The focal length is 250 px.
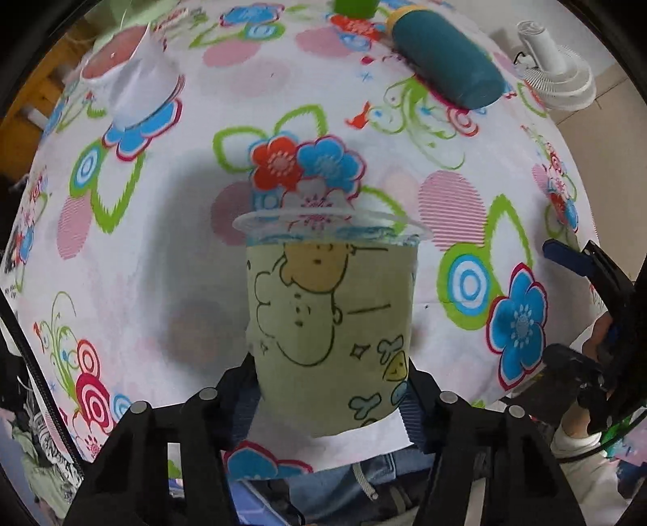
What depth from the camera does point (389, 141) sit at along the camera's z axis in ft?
0.468

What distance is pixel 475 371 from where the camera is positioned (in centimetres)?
13.7

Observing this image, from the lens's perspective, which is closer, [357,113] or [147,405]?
[147,405]

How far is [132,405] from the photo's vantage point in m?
0.061

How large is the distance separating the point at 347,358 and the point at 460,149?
176 mm

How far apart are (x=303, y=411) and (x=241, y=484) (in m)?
0.112

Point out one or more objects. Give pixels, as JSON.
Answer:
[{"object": "clear plastic cup", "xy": [332, 319]}]

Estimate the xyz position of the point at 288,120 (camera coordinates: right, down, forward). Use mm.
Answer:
(-24, -106, 137)

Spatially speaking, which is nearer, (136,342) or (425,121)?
(136,342)

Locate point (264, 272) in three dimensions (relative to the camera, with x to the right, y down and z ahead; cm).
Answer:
(-1.8, -0.3, 7.2)

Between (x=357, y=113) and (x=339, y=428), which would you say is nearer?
(x=339, y=428)

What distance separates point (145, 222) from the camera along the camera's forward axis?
12.2 cm

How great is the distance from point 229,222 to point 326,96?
4.46 inches

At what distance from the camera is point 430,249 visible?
13.9 cm

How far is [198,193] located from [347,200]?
0.088m

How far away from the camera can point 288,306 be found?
69 mm

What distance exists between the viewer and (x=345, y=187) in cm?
13.7

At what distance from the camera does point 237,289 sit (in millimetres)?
126
